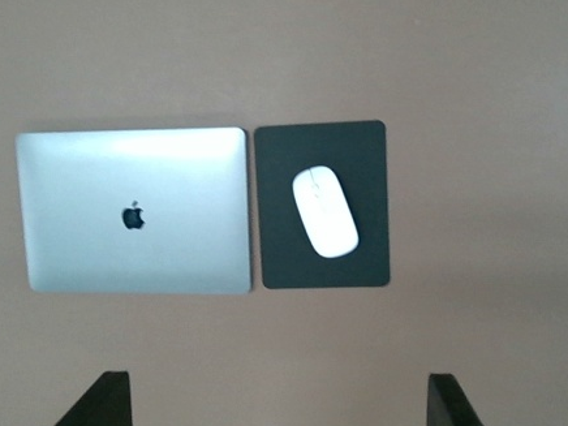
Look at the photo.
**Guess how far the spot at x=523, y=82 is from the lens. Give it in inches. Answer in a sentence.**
From the viewpoint of this photo, the spot at x=523, y=82 is 22.9 in away.

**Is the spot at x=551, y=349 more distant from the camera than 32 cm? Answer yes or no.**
yes

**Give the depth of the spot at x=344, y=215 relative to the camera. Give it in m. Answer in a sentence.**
The depth of the spot at x=344, y=215 is 0.606 m.

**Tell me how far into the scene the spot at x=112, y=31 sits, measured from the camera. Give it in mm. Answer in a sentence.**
The camera is separated from the spot at x=112, y=31 by 641 mm.

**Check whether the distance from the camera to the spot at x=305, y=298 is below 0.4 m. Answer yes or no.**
no

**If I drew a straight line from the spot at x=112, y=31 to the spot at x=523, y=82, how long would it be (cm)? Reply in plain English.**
Straight-line distance, the spot at x=112, y=31 to the spot at x=523, y=82: 50.7 cm.

